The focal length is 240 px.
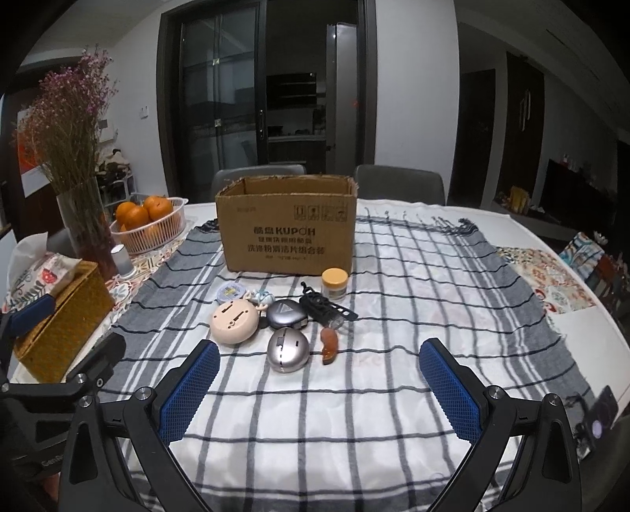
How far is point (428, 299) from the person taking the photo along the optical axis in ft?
1.25

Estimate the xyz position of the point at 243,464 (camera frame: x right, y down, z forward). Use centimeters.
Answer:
(-7.4, 19.3, 17.7)

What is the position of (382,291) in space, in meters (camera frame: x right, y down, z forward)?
(0.109, 0.034, 0.403)

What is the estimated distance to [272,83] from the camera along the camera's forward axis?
8.829 feet

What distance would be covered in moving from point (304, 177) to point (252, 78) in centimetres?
142.5

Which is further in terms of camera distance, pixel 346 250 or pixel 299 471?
pixel 346 250

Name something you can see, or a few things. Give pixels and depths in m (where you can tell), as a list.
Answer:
- silver egg-shaped case (288, 349): 0.275 m
- brown clip (329, 345): 0.299 m
- wicker tissue box (59, 311)
- dark grey case (284, 314): 0.324 m
- small grey cylinder (125, 260): 0.420 m
- pink round case (233, 321): 0.301 m

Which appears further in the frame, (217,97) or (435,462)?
(217,97)

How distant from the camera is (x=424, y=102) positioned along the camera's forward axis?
1.20m

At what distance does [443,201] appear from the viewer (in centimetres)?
83.0

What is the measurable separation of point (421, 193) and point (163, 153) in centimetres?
177.4

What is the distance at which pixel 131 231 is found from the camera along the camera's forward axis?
0.47 meters

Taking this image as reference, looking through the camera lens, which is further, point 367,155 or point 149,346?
point 367,155

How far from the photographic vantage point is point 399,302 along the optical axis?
37.8 cm

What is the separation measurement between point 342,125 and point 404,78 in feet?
1.95

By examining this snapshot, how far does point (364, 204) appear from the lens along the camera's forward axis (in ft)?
2.49

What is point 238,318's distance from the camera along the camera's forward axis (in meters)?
0.31

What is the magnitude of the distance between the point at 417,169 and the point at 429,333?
0.74 metres
